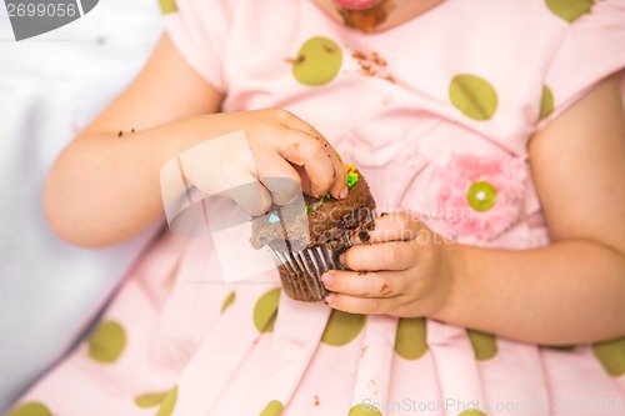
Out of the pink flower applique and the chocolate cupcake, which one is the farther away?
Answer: pink flower applique
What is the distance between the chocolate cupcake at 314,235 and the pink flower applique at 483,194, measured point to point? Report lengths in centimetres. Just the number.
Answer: 13.7
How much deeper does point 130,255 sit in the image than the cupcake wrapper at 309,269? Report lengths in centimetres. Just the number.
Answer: 15.1
